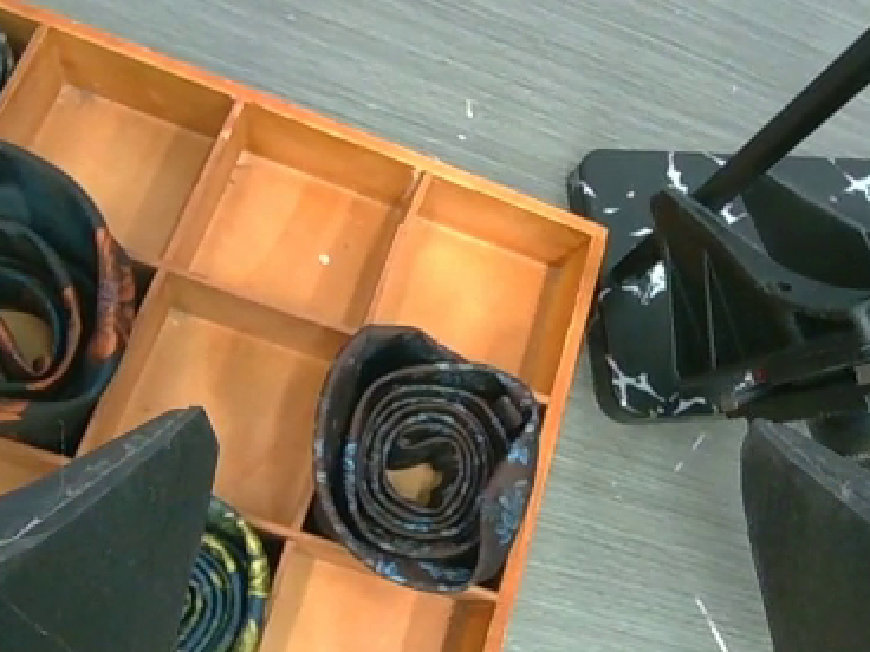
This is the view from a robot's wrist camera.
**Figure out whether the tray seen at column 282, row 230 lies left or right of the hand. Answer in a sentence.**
Relative to the end effector, the tray seen at column 282, row 230 falls on the left.

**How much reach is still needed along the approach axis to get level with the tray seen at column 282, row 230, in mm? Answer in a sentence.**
Along the gripper's pointing direction, the tray seen at column 282, row 230 lies ahead of the fingertips by 226 mm.

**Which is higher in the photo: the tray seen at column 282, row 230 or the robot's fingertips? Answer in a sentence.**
In the photo, the tray seen at column 282, row 230 appears higher than the robot's fingertips.

